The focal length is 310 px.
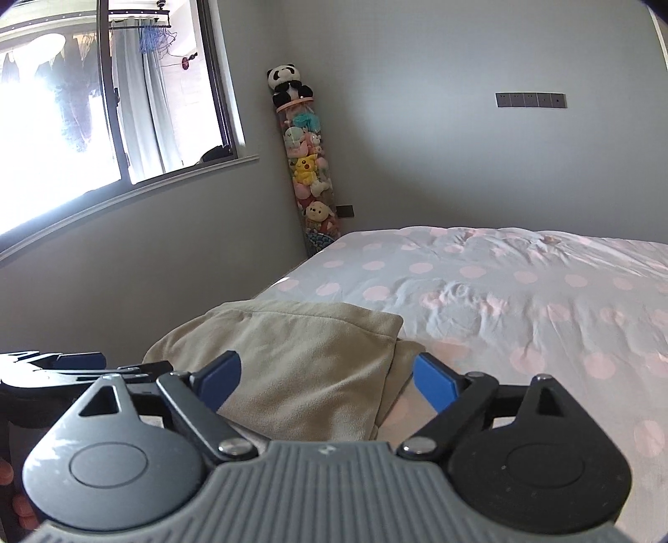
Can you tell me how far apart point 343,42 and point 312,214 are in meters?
1.228

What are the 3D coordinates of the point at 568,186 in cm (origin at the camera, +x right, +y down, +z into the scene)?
(135.9, -53.5, 133.2)

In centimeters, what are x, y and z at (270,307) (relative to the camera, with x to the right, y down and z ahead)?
(-12.6, 5.8, 67.3)

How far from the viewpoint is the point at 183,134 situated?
8.024 feet

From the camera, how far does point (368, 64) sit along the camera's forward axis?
1628mm

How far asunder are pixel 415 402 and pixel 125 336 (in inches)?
52.69

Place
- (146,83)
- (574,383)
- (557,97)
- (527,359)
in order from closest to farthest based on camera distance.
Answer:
(574,383) → (527,359) → (557,97) → (146,83)

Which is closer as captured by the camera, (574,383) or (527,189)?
(574,383)

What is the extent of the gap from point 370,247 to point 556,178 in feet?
4.104

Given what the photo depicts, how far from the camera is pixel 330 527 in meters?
0.037

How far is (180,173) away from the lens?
146.3 cm

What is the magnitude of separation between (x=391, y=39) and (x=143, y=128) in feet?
6.899

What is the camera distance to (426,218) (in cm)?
192.2

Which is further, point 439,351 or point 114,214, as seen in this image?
point 114,214

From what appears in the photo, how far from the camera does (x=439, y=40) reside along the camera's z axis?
4.415 feet

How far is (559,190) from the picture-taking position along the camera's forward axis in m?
1.377

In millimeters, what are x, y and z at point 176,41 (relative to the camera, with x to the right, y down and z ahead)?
(-1364, -2155, 1948)

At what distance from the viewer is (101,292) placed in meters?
1.131

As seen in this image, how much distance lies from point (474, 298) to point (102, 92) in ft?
5.941

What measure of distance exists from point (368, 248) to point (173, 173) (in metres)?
1.092

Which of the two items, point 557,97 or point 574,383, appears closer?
point 574,383

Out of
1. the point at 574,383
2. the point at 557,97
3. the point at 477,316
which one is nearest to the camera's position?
the point at 574,383

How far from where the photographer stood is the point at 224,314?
696 mm
